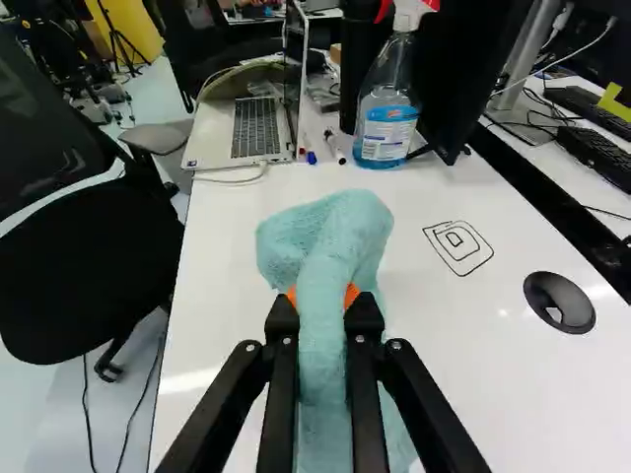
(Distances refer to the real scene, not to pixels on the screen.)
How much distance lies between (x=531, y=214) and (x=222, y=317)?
0.53 m

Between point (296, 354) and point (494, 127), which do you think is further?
point (494, 127)

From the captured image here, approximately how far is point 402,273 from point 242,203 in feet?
0.98

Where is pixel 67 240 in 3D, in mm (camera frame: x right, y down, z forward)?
(-735, -13, 658)

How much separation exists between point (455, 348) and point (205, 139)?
61.1 cm

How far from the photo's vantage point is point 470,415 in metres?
0.24

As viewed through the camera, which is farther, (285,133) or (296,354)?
(285,133)

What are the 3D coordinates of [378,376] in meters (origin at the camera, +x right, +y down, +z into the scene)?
(0.027, 0.066, 0.118)

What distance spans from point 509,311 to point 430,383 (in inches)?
11.05

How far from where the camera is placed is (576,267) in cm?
34.4

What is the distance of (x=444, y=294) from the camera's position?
0.32 m

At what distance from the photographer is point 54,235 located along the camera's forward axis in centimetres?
66.4

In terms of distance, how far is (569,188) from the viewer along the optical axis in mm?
444

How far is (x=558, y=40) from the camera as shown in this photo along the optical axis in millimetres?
514

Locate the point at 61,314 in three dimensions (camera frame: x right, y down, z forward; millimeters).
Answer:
(-636, 168, 552)

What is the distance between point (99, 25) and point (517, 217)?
4.46m

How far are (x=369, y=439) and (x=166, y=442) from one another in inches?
10.16

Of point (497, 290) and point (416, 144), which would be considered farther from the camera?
point (416, 144)

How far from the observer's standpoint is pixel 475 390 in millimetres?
253

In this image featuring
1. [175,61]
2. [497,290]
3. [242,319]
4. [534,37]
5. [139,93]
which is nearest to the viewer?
[242,319]

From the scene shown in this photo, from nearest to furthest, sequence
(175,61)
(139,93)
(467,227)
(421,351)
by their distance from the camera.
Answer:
(421,351), (467,227), (175,61), (139,93)

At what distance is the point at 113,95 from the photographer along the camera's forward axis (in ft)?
7.74

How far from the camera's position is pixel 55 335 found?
20.95 inches
